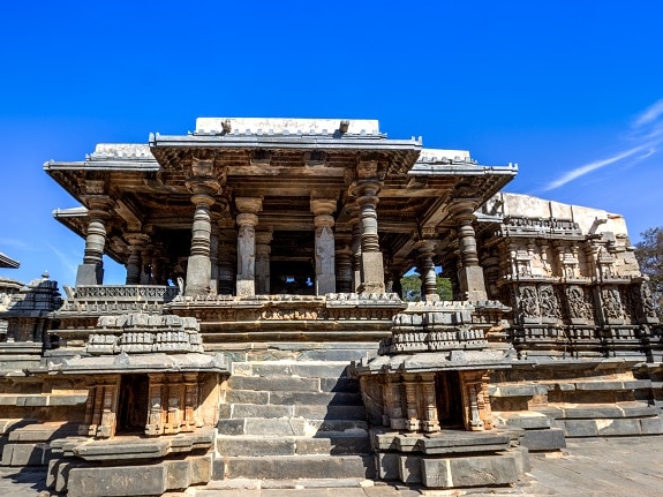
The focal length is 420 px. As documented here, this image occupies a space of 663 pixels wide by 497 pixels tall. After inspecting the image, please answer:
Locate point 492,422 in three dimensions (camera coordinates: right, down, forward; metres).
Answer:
(1.77, 1.92, 4.74)

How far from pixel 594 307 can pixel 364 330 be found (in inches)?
527

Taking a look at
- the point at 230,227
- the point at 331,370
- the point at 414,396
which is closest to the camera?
the point at 414,396

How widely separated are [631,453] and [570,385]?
4.67 feet

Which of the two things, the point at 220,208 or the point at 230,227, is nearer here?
the point at 220,208

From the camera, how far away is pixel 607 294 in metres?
17.4

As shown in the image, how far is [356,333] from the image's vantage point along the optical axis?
8291mm

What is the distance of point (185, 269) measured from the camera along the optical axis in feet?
64.5

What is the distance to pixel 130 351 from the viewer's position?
4.34m

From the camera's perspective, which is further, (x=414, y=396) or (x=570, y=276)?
(x=570, y=276)

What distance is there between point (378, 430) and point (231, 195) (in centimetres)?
985

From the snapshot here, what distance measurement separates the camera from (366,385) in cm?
547

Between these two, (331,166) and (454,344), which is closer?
(454,344)

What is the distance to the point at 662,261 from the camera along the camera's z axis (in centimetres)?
2624

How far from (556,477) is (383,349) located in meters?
2.19

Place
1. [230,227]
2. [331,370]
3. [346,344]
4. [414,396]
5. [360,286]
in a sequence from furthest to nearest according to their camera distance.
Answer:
[230,227] → [360,286] → [346,344] → [331,370] → [414,396]

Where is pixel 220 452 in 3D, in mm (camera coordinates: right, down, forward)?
(-1238, 2265, 4642)

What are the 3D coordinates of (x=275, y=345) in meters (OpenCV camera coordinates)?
(-1.06, 1.79, 7.79)

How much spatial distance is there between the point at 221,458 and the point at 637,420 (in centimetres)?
691

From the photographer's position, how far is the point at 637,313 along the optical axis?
56.8 feet

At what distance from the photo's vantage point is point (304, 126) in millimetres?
13986

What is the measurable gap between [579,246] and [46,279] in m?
20.0

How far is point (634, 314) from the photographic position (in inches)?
684
